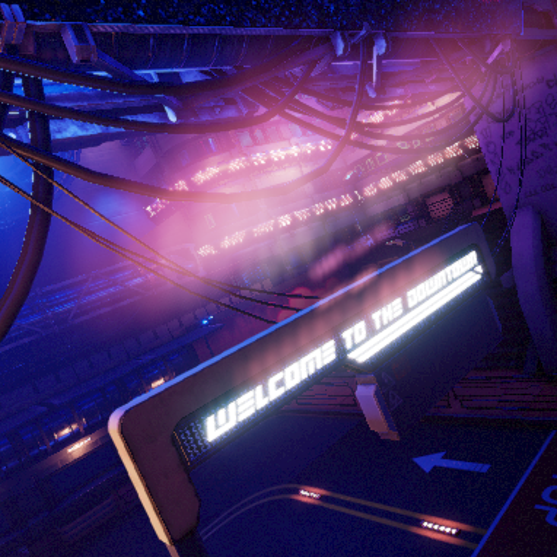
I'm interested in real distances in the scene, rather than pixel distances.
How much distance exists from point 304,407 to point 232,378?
21.6 metres

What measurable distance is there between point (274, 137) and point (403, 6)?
29107 millimetres

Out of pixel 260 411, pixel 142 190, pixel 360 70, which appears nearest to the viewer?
pixel 260 411

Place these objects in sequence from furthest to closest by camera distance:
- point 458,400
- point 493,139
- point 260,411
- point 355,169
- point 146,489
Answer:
point 355,169 → point 458,400 → point 493,139 → point 260,411 → point 146,489

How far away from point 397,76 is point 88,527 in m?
21.4

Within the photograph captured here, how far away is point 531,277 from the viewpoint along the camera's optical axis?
15.0m

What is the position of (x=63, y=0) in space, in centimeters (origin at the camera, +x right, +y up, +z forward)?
(-200, 266, 479)

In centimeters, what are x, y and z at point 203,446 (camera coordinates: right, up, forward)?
(-55, -130, 377)

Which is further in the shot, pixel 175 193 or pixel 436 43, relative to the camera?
pixel 436 43

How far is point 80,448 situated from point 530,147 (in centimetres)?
2441

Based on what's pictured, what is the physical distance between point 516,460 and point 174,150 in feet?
95.6

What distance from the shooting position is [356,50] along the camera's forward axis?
866cm

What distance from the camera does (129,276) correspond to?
27303 millimetres

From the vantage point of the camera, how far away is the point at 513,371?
58.0ft

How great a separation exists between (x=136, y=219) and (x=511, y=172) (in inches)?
1156

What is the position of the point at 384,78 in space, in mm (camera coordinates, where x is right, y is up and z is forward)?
(2514, 4691, 10584)

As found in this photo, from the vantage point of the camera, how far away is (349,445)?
18.5m

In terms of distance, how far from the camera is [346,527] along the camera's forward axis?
534 inches

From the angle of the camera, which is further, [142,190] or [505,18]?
[505,18]

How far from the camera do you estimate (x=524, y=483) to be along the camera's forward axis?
1165 cm

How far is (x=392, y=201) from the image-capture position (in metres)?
36.4

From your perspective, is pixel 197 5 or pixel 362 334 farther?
pixel 197 5

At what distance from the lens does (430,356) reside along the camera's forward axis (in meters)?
5.29
